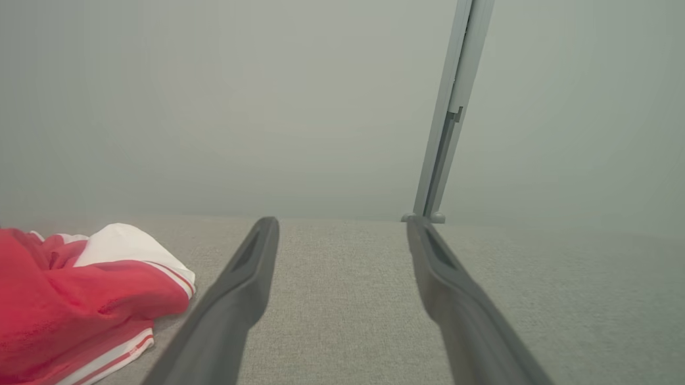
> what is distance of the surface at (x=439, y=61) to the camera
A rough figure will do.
25 inches
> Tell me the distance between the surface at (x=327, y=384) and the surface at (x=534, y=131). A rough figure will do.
29 inches
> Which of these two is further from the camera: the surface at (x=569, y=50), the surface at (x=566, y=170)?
the surface at (x=566, y=170)
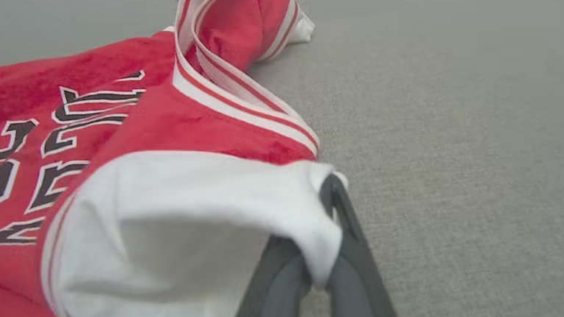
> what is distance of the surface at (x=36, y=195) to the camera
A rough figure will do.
8 inches
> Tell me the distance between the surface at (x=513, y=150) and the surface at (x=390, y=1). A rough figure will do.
21 inches
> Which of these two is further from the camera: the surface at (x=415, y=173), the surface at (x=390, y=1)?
the surface at (x=390, y=1)
